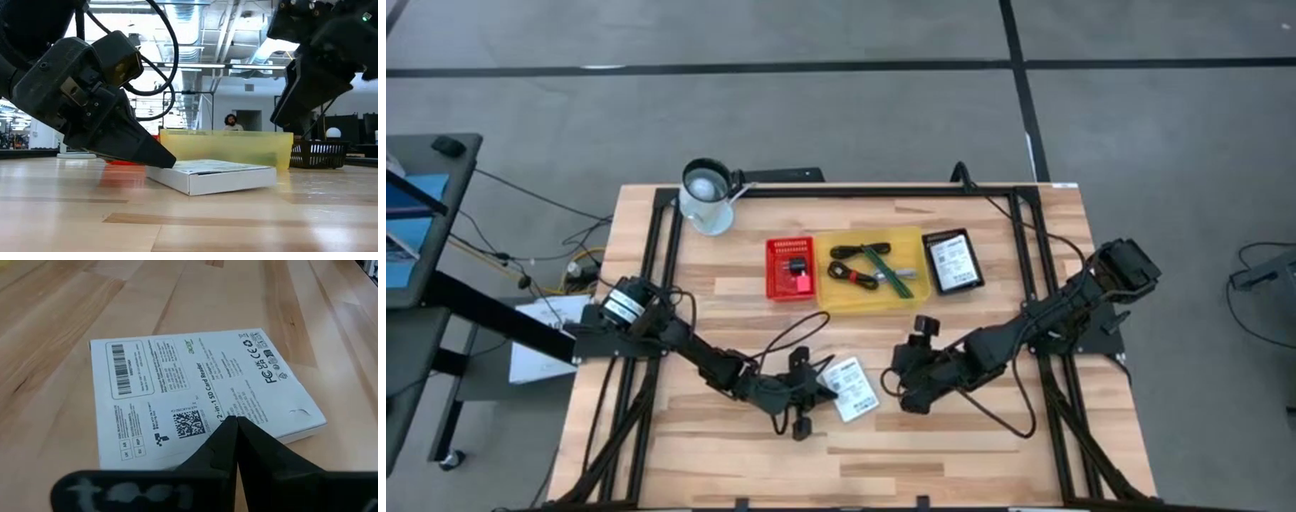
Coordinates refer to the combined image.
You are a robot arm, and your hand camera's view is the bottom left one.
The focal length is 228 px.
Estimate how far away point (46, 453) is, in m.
0.092
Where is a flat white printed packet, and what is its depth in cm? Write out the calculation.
Position in the image: (202, 386)
Endpoints: (94, 407), (307, 392)
Size in pixels = √((307 - 94)² + (407 - 392)²) = 214 px
True size ≈ 11.0 cm
Distance from the camera = focal length · true size / size in pixels = 228 · 11.0 / 214 = 11.7 cm
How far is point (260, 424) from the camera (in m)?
0.112
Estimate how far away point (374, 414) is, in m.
0.136
